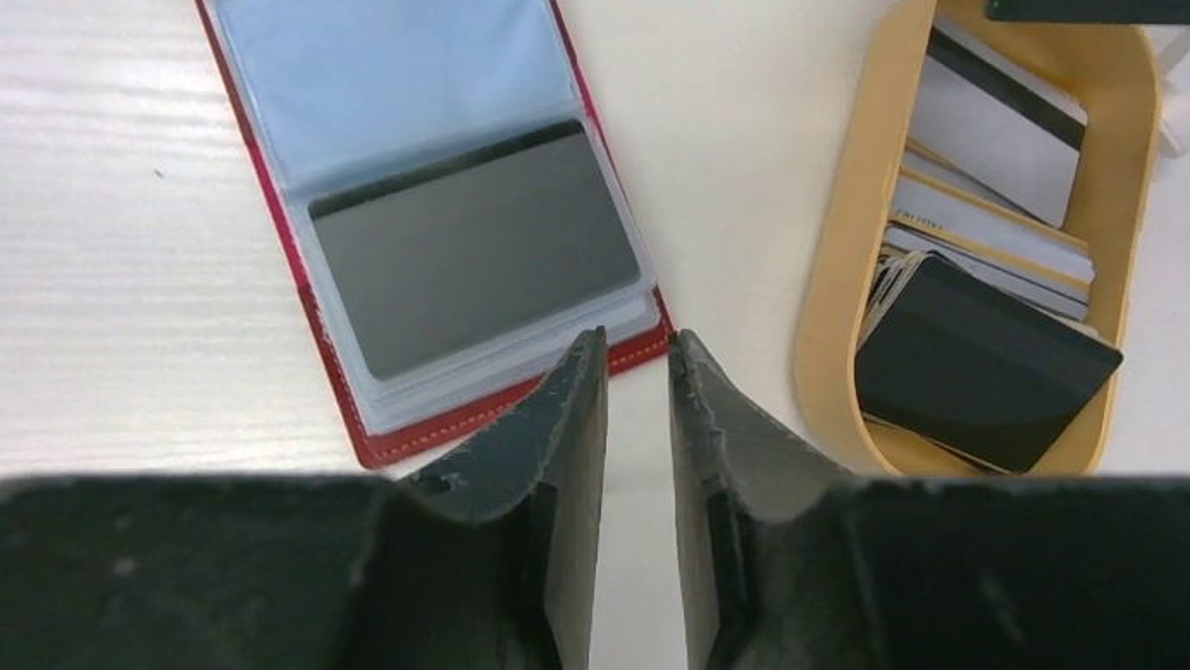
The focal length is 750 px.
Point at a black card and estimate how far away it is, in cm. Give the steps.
Location: (975, 362)
Endpoints: (931, 441), (1011, 294)
Span in the image = √((1011 - 931)² + (441 - 294)²) = 167 px
True span ≈ 5.5 cm
Distance from the camera = focal length × true span / span in the image = 750 × 5.5 / 167 = 24.7 cm
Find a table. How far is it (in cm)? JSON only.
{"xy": [92, 362], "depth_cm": 20.0}
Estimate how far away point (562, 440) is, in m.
0.089
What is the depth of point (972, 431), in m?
0.244
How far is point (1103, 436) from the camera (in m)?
0.241
